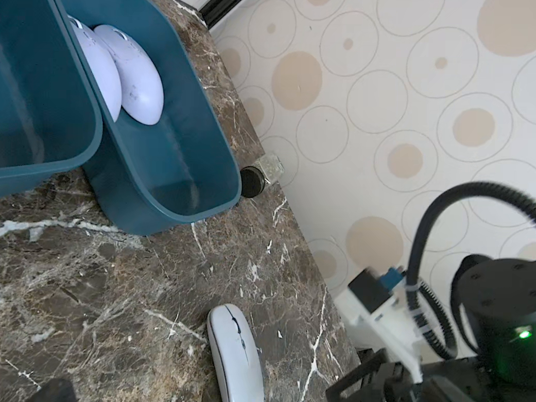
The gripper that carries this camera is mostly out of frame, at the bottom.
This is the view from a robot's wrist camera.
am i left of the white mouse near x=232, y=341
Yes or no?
No
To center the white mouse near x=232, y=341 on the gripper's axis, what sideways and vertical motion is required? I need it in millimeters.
Left by 10 millimeters, down by 182 millimeters
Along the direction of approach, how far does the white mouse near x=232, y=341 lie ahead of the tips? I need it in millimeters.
About 184 millimeters
